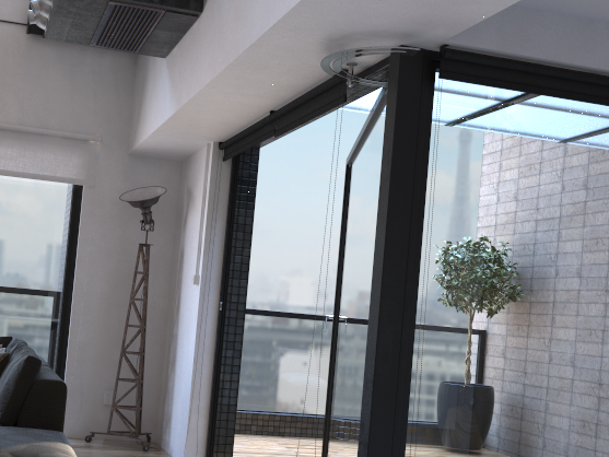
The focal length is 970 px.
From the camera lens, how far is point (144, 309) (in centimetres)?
661

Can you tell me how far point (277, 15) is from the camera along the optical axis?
3572 mm

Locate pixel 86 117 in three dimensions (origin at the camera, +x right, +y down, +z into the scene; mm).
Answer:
(-1555, -793, 6880)

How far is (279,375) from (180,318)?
6.82 feet

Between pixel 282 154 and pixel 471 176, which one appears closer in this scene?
pixel 471 176

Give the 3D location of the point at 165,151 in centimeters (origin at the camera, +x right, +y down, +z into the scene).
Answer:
(-96, -53, 668)

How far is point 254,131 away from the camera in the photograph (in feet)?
17.9

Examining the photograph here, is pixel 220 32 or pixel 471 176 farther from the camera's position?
pixel 220 32

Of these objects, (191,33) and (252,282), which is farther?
(252,282)

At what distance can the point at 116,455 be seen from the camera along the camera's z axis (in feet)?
20.1

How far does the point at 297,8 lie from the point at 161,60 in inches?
107

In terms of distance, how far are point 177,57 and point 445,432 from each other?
273 cm

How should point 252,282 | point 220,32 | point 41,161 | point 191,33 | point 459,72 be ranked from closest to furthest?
point 459,72, point 220,32, point 191,33, point 41,161, point 252,282

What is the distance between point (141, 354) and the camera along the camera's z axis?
6.56 meters

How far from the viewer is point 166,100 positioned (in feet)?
18.5

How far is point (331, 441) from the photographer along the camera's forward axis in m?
5.64

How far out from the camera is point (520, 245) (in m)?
3.91

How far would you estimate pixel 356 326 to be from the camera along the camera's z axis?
4727mm

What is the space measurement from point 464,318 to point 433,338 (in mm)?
151

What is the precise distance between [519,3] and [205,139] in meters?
2.76

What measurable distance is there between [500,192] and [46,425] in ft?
7.77

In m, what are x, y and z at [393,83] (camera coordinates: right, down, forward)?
(0.34, -0.55, 3.78)

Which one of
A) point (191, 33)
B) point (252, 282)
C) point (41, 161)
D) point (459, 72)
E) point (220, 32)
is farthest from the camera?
point (252, 282)
